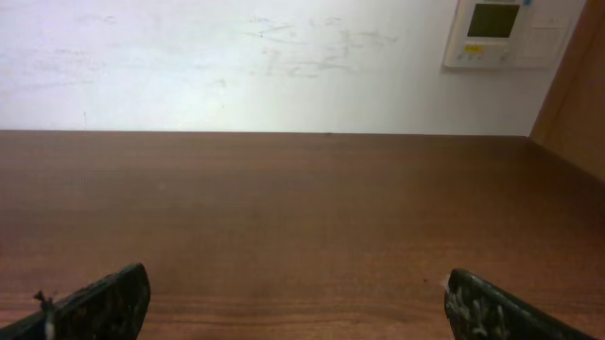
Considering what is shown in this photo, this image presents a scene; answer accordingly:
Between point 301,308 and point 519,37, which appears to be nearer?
point 301,308

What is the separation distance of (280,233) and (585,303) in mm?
314

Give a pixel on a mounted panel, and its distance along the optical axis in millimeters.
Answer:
(496, 34), 545 millimeters

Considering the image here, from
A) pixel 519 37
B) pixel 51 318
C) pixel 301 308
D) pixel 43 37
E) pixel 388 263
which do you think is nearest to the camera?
pixel 51 318

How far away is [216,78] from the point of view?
566mm

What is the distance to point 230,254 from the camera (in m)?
0.334

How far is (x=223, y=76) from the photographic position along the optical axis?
0.565 meters

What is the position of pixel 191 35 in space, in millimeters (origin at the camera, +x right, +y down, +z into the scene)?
(-187, -231, 527)

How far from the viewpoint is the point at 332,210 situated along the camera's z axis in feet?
1.343

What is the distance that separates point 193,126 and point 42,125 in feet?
0.945

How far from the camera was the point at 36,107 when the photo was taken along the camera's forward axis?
569 mm

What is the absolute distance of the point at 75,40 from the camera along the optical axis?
51.7 centimetres

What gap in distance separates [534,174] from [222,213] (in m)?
0.521

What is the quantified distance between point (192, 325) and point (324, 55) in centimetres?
47.3

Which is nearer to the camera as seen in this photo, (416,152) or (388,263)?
(388,263)

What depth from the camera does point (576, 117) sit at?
56.9cm

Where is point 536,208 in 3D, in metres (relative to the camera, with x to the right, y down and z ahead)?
(0.339, 0.056, 0.435)

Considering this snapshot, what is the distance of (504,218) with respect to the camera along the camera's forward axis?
409mm
